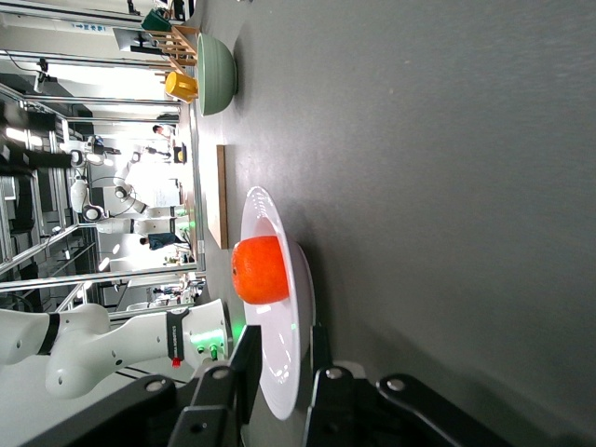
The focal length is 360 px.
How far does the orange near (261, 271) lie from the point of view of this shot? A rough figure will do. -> The camera sees the orange near (261, 271) at a depth of 320 mm.
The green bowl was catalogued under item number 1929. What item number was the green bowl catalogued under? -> Item number 1929
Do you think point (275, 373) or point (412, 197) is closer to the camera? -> Comparing point (275, 373) and point (412, 197), the smaller distance from the camera belongs to point (412, 197).
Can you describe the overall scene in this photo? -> The view is turned sideways and shows a grey table with dishes and a piece of fruit on it, with dark gripper fingers reaching in from the bottom edge. White robot arms and metal framing fill the bright, lab-like room behind the table.
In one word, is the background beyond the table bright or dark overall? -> Bright
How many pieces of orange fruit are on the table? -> There is one piece of orange fruit.
